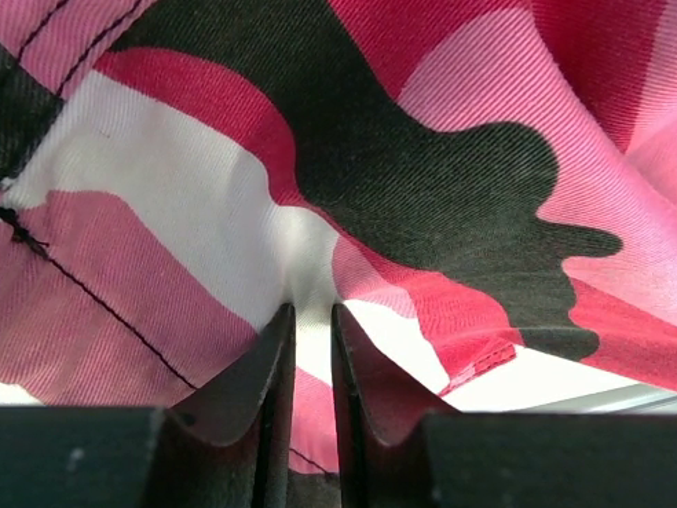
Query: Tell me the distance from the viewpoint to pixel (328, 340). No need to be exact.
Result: 0.16 m
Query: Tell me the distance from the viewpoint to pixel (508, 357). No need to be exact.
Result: 0.21 m
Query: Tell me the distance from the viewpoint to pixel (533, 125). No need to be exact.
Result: 0.09 m
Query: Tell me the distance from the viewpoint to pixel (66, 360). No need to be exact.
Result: 0.11 m
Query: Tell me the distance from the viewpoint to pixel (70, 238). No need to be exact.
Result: 0.10 m
